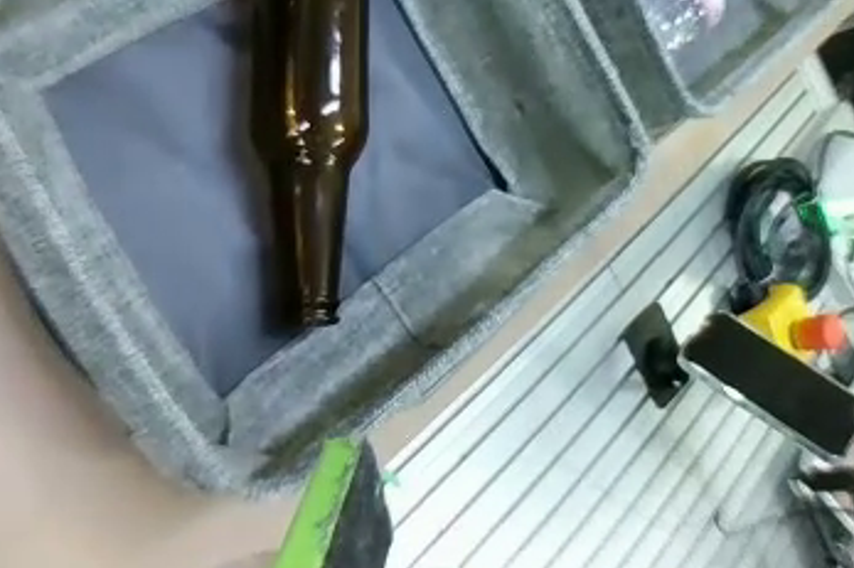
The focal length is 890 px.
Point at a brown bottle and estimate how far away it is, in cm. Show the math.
Location: (311, 6)
Endpoints: (253, 115), (366, 118)
Size in the image = sqrt((366 - 253)**2 + (118 - 115)**2) = 113 px
Physical size ~ 5.3 cm
Depth = focal length * physical size / size in the image = 890 * 5.3 / 113 = 41.7 cm
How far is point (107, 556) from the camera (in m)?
0.34
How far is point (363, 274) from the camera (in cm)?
43.8
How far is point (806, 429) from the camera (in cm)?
66.7
